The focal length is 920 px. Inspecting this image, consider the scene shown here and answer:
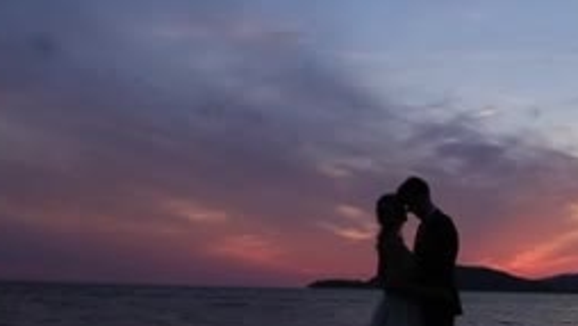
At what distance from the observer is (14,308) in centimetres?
7789

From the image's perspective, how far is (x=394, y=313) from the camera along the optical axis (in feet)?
34.3

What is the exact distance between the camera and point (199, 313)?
78886 mm

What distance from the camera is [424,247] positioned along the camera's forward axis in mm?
10137

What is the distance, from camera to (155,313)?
76.2m

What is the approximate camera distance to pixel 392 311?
1045 cm

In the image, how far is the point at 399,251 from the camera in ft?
33.6
